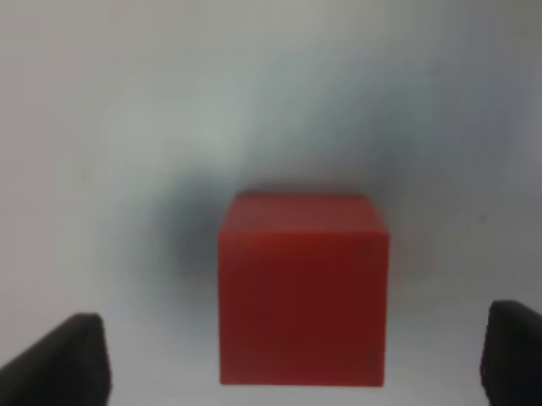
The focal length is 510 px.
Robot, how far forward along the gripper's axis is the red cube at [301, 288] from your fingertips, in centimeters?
0.6 cm.
